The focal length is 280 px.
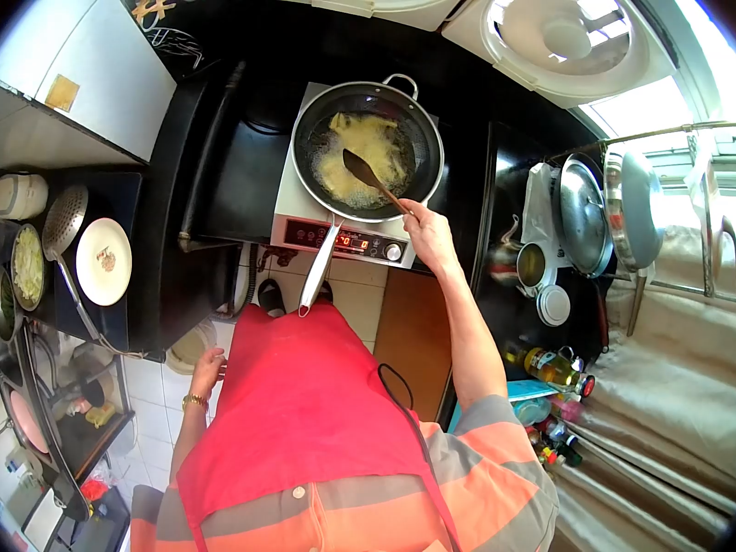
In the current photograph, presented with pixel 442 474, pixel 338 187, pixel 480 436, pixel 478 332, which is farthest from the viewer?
pixel 338 187

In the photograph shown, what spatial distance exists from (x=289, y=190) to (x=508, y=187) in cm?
62.0

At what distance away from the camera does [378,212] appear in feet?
2.102

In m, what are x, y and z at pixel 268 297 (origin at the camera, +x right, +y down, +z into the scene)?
(-0.488, 0.106, 1.334)

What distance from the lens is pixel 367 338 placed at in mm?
1578

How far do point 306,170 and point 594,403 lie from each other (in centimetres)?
104.0

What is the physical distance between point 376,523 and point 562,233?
0.772 metres

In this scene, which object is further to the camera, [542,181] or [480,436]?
[542,181]

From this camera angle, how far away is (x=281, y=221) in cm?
61.6

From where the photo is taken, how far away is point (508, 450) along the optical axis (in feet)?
0.782

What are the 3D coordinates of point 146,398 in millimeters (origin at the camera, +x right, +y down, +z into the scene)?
(-1367, 740, 1224)

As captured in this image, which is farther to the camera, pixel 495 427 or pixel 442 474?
pixel 495 427

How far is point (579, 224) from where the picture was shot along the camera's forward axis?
24.52 inches

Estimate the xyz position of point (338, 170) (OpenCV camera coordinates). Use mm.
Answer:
(-64, -235, 601)

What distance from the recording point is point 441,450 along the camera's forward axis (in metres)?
0.246

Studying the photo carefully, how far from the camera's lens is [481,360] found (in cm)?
41.2

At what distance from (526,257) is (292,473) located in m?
0.734

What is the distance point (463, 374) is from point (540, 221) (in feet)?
1.769

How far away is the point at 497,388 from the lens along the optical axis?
397mm

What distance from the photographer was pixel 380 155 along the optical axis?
0.626 m

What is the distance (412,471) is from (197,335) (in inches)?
47.72

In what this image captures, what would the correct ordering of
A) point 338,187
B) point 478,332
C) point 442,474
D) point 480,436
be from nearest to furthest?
1. point 442,474
2. point 480,436
3. point 478,332
4. point 338,187
